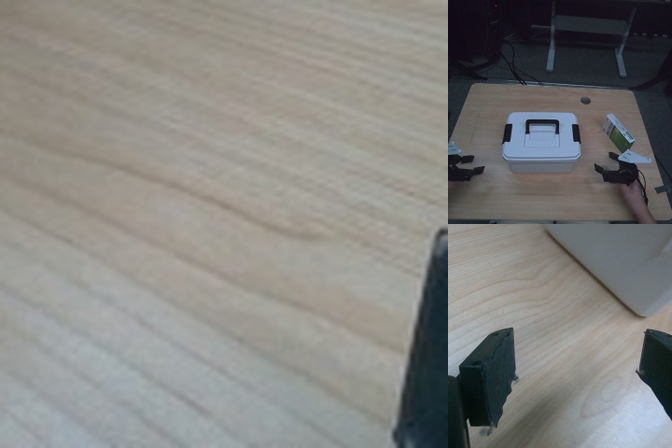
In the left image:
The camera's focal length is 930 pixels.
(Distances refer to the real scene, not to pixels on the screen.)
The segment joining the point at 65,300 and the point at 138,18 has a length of 8.7 centimeters.
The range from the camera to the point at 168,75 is 21.1 centimeters.
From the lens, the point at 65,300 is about 16.5 centimeters away.
